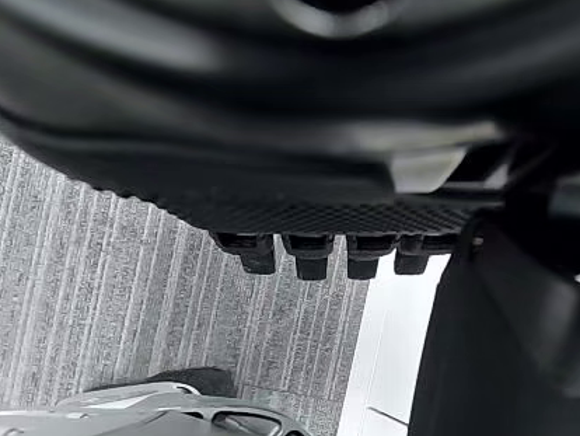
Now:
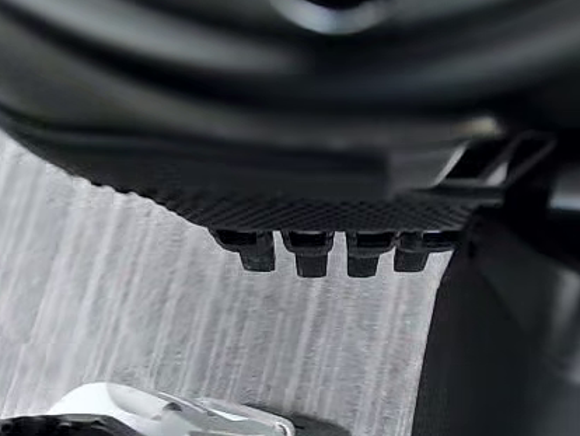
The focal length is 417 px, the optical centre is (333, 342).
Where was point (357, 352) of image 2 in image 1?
[235, 292]
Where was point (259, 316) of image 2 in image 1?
[116, 250]
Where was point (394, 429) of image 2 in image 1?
[277, 372]
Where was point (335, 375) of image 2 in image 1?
[211, 316]
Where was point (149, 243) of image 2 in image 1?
out of view
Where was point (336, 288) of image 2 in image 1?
hidden
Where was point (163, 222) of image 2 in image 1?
out of view
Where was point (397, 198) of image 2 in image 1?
on the gripper
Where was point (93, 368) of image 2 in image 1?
out of view
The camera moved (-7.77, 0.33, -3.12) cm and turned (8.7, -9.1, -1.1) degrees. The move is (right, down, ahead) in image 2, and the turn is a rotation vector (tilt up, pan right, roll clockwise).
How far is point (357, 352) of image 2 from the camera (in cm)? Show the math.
In image 1: (235, 292)
Lens distortion: small
With the camera's turn undone = (235, 292) rotated by (-8.7, 9.1, 1.1) degrees = (304, 355)
Parallax in x = 304 - 357 = -53 px
Pixels from centre = 304 - 333 = -29 px
Depth = (focal length * move right - pixels from centre * move ahead) / parallax = (417 * (-7.77) - (-29) * (-3.12)) / (-53) = (-3240.09 - 90.48) / (-53) = -3330.57 / (-53) = 62.8 cm
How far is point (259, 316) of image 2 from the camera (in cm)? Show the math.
In image 1: (116, 250)
Lens distortion: small
With the camera's turn undone = (116, 250) rotated by (-8.7, 9.1, 1.1) degrees = (199, 315)
Parallax in x = 199 - 259 = -60 px
Pixels from centre = 199 - 333 = -134 px
Depth = (focal length * move right - pixels from centre * move ahead) / parallax = (417 * (-7.77) - (-134) * (-3.12)) / (-60) = (-3240.09 - 418.08) / (-60) = -3658.17 / (-60) = 61.0 cm
